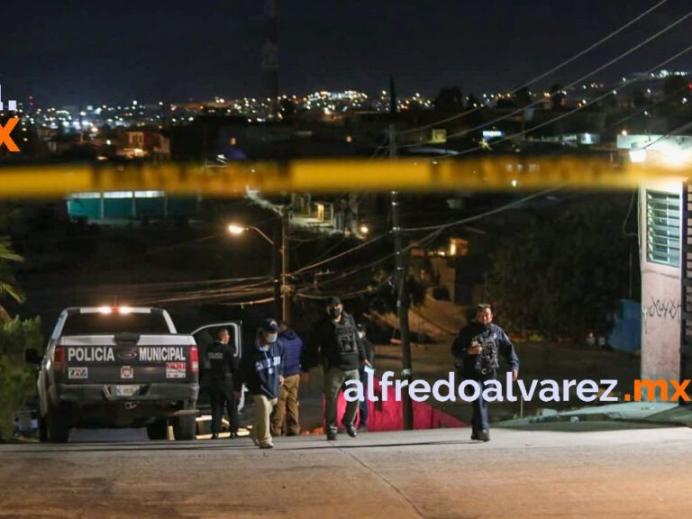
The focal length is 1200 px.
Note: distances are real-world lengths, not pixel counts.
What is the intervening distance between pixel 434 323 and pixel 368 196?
22.3 feet

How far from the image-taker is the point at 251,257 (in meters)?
53.4

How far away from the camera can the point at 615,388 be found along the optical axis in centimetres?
2869

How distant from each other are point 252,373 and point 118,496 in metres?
4.12

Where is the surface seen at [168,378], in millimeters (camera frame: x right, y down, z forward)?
(-2314, 1553, 15547)

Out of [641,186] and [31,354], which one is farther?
[641,186]

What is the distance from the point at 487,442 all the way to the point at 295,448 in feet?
7.08

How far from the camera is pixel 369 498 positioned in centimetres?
960

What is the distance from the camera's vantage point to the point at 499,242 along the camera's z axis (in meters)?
52.2

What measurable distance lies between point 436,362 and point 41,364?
25.7 meters

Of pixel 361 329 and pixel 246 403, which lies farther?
pixel 246 403

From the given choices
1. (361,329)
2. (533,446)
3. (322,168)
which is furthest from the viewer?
(322,168)

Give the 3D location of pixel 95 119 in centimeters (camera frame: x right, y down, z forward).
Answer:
(-1188, -664, 5651)

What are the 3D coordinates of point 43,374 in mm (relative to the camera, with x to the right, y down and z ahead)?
(-4229, 1608, 16677)

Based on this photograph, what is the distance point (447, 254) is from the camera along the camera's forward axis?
2076 inches

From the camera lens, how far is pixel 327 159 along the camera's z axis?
6469 cm

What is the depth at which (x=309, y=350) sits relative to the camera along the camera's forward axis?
14.1m

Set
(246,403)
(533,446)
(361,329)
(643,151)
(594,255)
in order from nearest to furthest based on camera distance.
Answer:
(533,446), (361,329), (643,151), (246,403), (594,255)

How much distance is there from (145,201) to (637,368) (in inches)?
1518

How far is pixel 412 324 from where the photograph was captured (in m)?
50.3

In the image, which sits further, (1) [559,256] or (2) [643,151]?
(1) [559,256]

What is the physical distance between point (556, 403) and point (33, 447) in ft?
58.0

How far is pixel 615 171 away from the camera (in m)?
22.8
